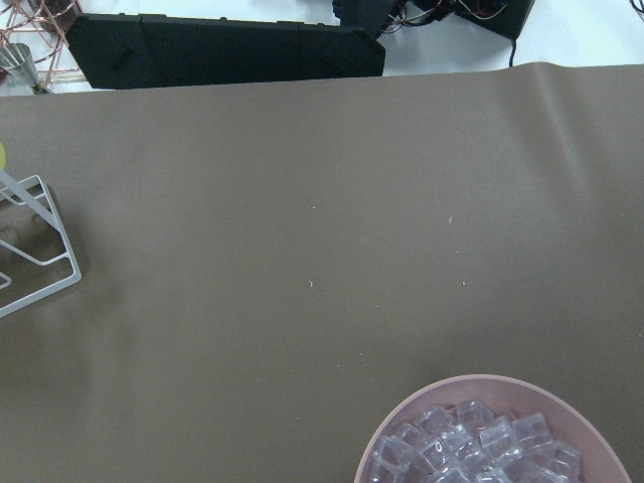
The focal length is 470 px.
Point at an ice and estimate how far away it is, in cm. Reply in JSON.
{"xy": [499, 443], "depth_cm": 36.0}
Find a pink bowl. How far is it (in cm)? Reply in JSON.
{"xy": [506, 394], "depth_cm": 36.3}
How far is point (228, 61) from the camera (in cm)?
58.7
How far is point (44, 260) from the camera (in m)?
0.474
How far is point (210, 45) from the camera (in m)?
0.566
